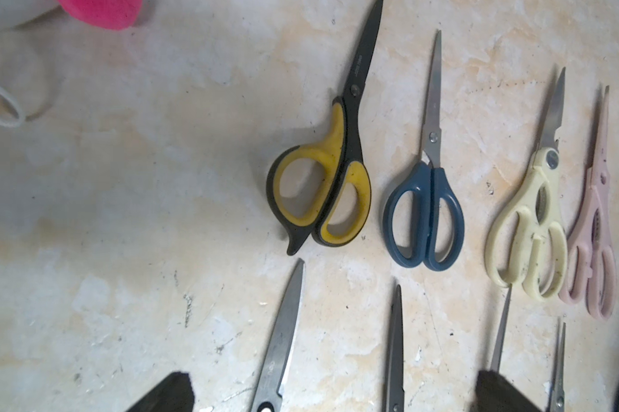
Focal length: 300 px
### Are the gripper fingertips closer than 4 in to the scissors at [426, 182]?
no

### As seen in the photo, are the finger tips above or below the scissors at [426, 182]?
below

